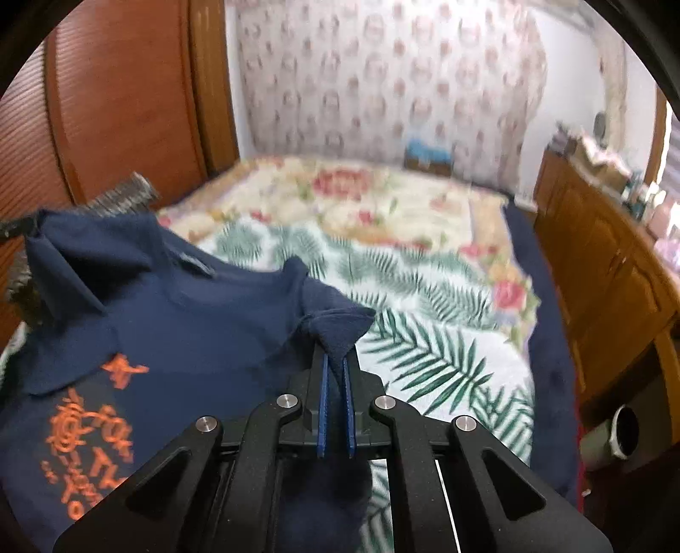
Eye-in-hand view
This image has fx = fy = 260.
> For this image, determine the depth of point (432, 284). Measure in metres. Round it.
About 0.49 m.
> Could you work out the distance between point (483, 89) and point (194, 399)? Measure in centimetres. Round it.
About 195 cm.
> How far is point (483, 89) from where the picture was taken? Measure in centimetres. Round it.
About 113 cm.
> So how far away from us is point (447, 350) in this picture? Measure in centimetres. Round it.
About 18 cm.
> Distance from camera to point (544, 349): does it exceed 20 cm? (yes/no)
Yes.
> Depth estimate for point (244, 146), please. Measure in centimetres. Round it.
About 197 cm.
